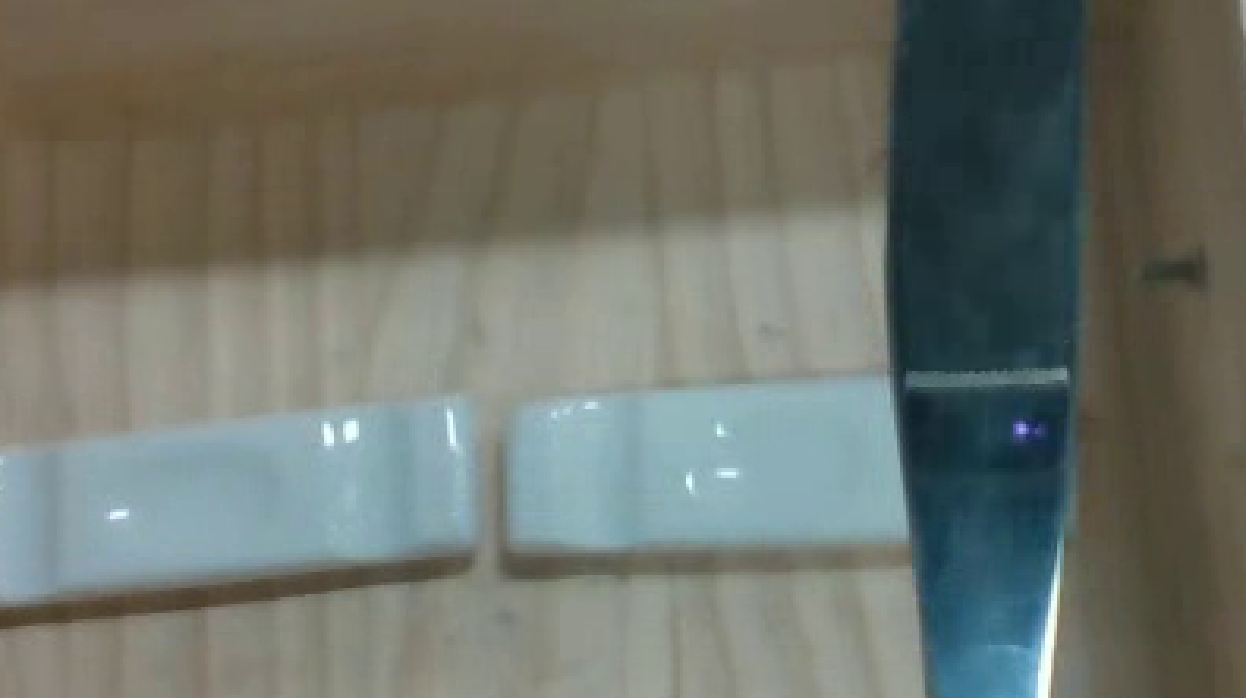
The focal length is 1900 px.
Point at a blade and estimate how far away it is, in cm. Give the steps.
Location: (986, 215)
Endpoints: (889, 312), (1081, 314)
Span in pixels = √((1081 - 889)² + (314 - 312)²) = 192 px
Real span ≈ 1.7 cm
Depth = focal length · real span / span in pixels = 1900 · 1.7 / 192 = 16.8 cm
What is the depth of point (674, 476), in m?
0.38
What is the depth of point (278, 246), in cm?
41.4
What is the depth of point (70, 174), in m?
0.42
